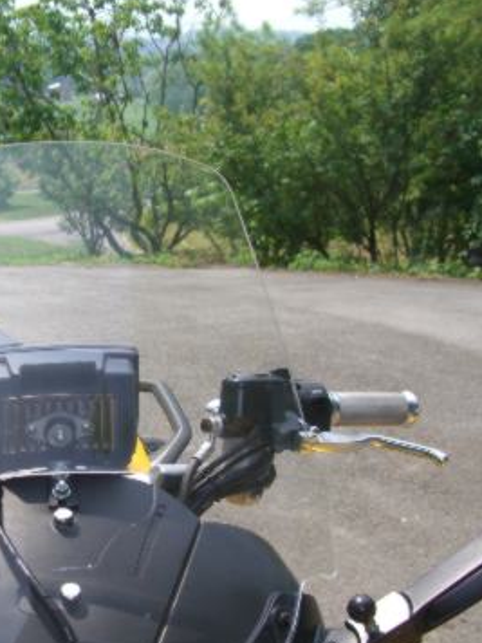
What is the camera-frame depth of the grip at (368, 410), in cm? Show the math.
Opposite edges: (332, 408), (419, 407)
Real size across the view ≈ 9.8 cm
Size in the image = √((419 − 332)² + (408 − 407)²) = 87 px
Focal length ≈ 1270 px
Depth = focal length × real size / size in the image = 1270 × 9.8 / 87 = 143.1 cm
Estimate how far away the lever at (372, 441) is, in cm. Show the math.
Opposite edges: (300, 441), (447, 453)
Real size across the view ≈ 15.9 cm
Size in the image = √((447 − 300)² + (453 − 441)²) = 147 px
Depth = focal length × real size / size in the image = 1270 × 15.9 / 147 = 137.4 cm
